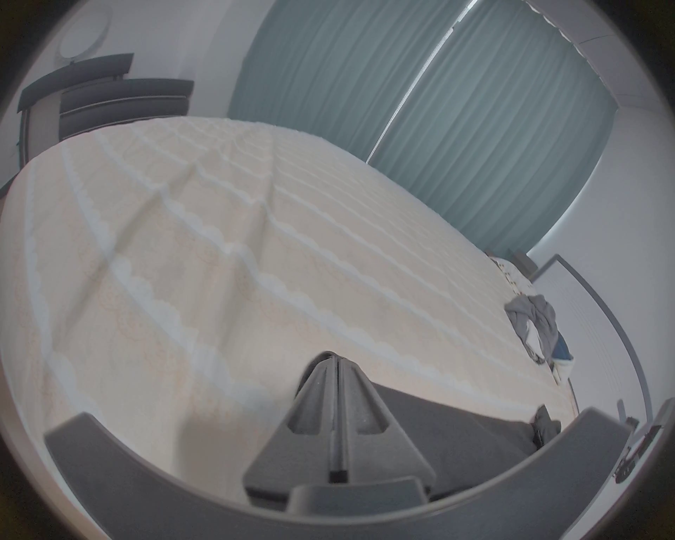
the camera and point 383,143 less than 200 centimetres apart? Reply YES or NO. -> YES
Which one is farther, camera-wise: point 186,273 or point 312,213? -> point 312,213
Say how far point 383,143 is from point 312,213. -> 141.6 centimetres
